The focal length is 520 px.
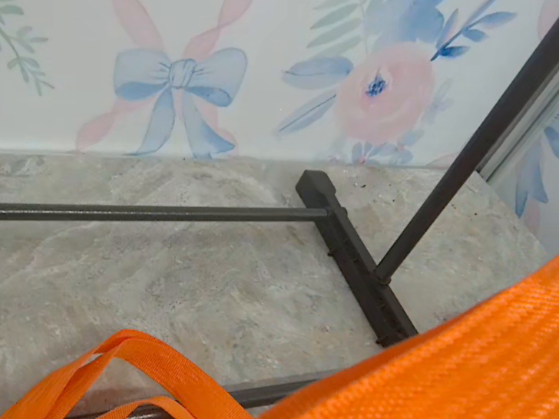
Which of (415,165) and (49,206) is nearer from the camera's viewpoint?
(49,206)

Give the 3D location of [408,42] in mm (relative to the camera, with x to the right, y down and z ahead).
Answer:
(138, -171, 654)

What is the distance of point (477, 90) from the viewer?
2.487 feet

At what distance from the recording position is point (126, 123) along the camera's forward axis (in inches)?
21.33

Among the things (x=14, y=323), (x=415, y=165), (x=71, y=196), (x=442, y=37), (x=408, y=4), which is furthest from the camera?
(x=415, y=165)

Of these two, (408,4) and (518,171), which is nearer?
(408,4)

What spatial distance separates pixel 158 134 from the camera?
1.866 ft

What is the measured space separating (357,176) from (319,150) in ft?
0.19

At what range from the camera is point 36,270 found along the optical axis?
1.251 ft

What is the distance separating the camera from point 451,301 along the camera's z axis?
57.1 centimetres

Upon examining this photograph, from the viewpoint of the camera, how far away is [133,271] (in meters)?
0.42

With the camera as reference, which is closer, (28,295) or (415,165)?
(28,295)

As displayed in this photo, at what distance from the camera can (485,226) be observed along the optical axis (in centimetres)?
71.3

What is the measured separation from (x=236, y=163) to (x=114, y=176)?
15.2 centimetres

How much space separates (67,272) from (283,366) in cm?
19.2

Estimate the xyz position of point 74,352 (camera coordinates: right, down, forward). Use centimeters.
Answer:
(-14.9, 9.7, 34.4)

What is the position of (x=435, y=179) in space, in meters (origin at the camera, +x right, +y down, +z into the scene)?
(0.201, -0.030, 0.752)

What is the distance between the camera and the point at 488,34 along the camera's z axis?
702 millimetres

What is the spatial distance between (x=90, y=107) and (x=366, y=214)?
326 mm

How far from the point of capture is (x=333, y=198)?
1.891 ft

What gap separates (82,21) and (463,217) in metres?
0.50

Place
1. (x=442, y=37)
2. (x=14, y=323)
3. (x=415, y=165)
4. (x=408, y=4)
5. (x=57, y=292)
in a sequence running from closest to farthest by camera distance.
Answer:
(x=14, y=323) → (x=57, y=292) → (x=408, y=4) → (x=442, y=37) → (x=415, y=165)

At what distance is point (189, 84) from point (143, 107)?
0.172ft
